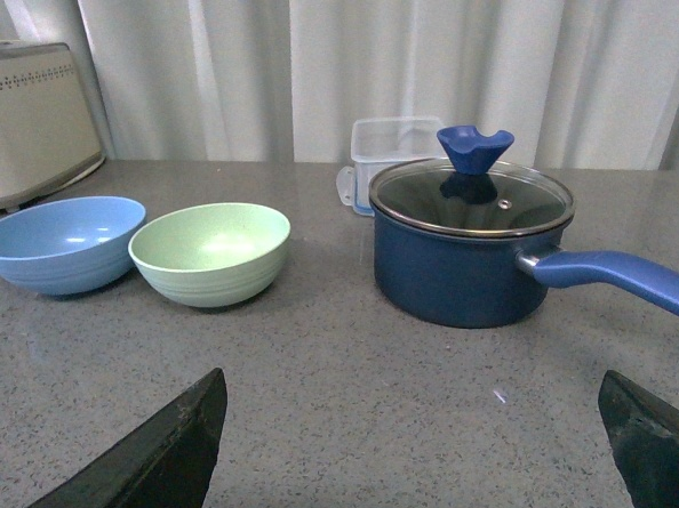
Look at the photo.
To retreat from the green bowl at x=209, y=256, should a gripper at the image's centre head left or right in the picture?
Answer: right
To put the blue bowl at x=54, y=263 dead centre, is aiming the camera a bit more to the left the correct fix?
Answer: yes
